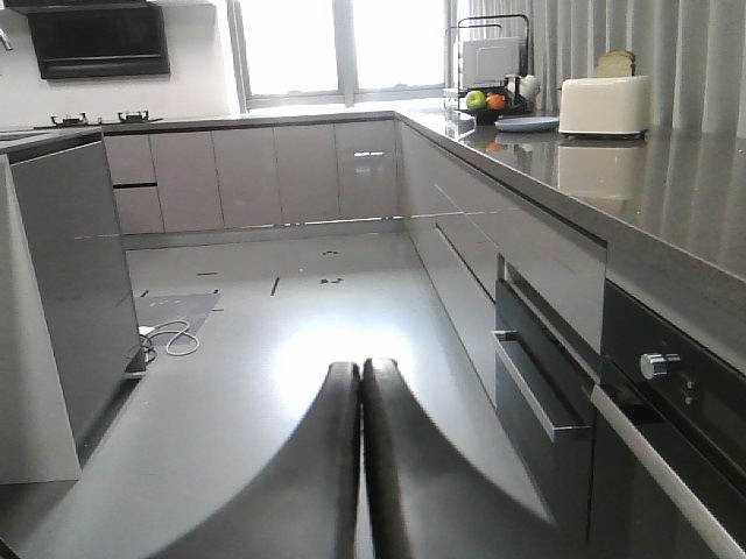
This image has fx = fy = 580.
**Is the toaster's center x pixel coordinate less than the apple's?**
no

**If every pixel's y is replaced by the image height minus y, which side of the toaster does the apple land on, left or right?**
left

